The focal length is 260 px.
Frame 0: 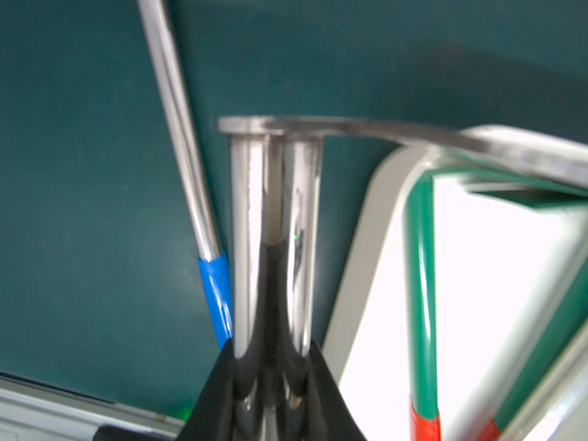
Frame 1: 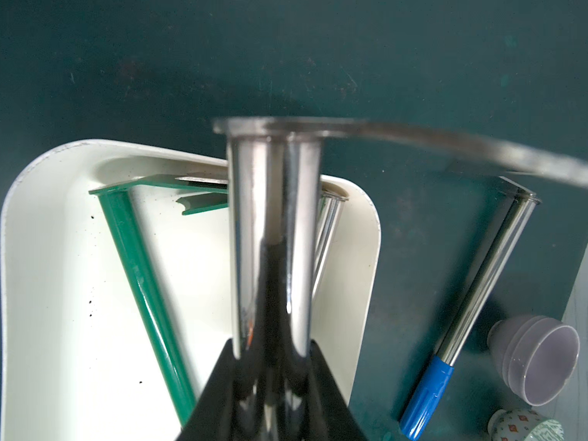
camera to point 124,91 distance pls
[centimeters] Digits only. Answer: 19.2
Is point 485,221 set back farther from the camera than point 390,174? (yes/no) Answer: yes
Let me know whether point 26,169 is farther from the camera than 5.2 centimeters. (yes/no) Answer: yes
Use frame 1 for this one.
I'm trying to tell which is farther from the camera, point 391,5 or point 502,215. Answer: point 502,215
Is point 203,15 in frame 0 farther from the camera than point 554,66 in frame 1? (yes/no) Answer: no
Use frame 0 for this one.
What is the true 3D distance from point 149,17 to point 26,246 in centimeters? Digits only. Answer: 23.2
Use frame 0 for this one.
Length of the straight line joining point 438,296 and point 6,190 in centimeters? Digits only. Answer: 41.6
